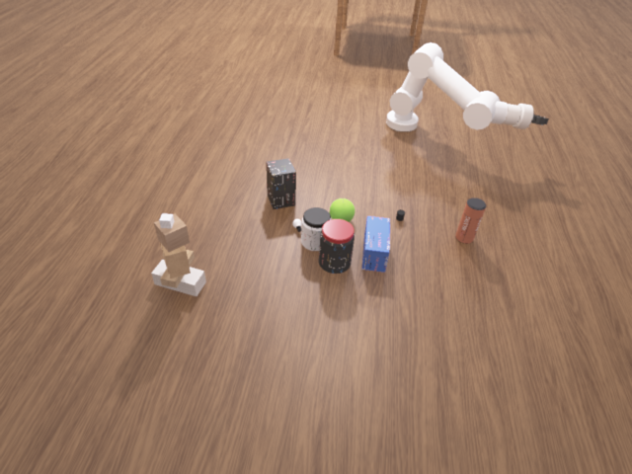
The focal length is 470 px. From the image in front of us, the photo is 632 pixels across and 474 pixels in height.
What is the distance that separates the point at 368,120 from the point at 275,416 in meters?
1.263

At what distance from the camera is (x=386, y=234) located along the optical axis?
4.128ft

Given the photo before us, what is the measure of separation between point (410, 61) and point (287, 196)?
67.9 cm

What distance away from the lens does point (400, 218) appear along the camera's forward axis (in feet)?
4.632

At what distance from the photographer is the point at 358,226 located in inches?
54.81

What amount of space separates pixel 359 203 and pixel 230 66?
44.01 inches

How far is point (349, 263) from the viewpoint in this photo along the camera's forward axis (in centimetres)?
123.8

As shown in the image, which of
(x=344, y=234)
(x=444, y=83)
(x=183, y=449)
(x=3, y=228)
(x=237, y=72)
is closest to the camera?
(x=183, y=449)

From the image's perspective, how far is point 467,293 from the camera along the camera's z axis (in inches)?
47.98

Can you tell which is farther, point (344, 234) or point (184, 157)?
point (184, 157)

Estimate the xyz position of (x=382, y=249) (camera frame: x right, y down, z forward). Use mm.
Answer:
(173, 32, 1215)

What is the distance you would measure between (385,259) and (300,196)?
396 mm

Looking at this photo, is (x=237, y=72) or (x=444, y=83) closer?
(x=444, y=83)

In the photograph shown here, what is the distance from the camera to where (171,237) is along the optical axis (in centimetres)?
105.3

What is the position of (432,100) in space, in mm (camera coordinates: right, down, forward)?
(501, -591, 2021)

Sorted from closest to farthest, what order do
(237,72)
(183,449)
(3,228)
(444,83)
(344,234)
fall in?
(183,449) → (344,234) → (3,228) → (444,83) → (237,72)

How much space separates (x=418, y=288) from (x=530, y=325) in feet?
0.930

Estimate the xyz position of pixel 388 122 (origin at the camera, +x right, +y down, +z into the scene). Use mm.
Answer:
(283, -445, 1824)

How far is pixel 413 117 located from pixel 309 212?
79.6 cm

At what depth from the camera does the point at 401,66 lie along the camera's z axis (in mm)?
2268

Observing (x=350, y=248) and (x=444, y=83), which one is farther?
(x=444, y=83)

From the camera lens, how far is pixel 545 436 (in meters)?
0.947

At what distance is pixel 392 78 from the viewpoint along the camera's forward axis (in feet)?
7.099
